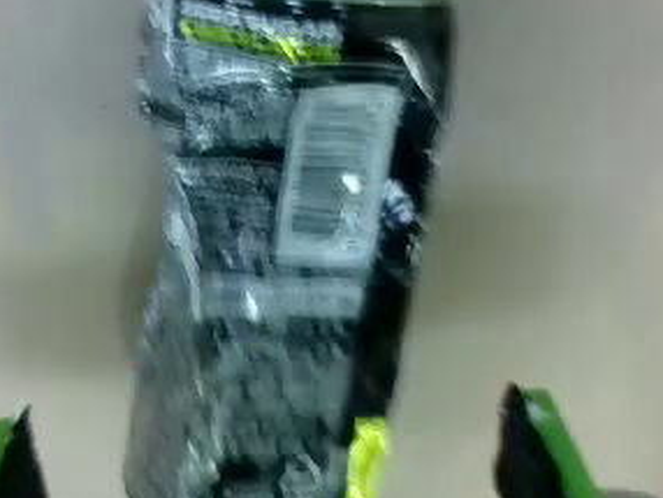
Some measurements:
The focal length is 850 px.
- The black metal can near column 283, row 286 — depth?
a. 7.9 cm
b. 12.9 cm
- b.
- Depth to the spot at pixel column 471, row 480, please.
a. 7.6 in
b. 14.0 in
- a.
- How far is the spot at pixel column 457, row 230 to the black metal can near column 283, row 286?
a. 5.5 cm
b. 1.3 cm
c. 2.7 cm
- a.
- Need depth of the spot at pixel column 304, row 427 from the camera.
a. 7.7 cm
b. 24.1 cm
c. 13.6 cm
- c.
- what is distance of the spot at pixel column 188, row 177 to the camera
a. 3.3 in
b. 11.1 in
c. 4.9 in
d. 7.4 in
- c.
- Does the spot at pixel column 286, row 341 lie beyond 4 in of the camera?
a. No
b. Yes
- b.
